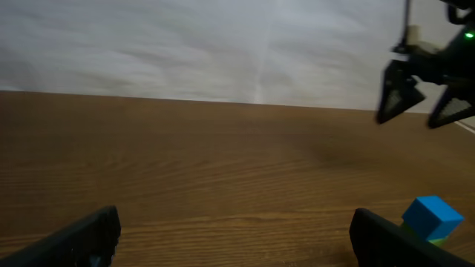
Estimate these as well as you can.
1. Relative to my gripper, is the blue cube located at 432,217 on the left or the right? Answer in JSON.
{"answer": "right"}
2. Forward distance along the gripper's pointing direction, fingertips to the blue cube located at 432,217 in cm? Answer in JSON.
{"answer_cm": 10.7}
